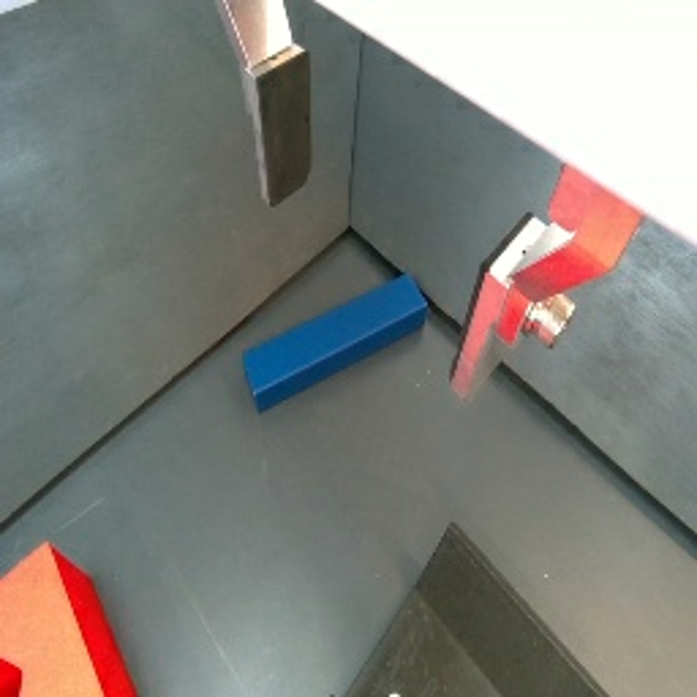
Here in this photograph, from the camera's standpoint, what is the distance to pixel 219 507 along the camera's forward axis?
0.951 feet

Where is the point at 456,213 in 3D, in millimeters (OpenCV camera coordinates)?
(97, -87, 357)

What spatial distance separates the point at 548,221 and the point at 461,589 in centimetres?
21.1

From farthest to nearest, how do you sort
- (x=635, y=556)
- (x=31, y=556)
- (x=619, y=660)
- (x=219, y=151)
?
(x=219, y=151) > (x=635, y=556) > (x=619, y=660) > (x=31, y=556)

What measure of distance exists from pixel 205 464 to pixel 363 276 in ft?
0.60

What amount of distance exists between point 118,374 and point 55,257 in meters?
0.07

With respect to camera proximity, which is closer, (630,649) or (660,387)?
(630,649)

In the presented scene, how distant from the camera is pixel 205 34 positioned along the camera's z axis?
33.0cm

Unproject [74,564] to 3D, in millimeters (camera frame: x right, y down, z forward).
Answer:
(-157, 95, 250)

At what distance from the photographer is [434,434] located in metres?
0.32

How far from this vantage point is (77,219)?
0.955ft

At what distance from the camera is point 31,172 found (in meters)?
0.28

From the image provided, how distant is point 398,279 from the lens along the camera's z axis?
361 millimetres

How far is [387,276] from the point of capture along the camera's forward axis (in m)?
0.39

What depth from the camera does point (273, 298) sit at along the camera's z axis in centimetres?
37.7

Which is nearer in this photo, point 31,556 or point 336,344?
point 31,556

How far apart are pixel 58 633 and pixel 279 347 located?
185 millimetres

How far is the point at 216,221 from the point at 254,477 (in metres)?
0.15

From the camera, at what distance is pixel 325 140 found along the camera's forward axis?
39.0 centimetres

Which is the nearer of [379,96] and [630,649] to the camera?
[630,649]

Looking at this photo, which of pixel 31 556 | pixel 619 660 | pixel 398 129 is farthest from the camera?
pixel 398 129

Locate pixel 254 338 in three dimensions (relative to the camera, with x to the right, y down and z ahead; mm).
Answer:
(-72, -8, 357)

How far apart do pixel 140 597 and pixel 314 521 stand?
0.11m
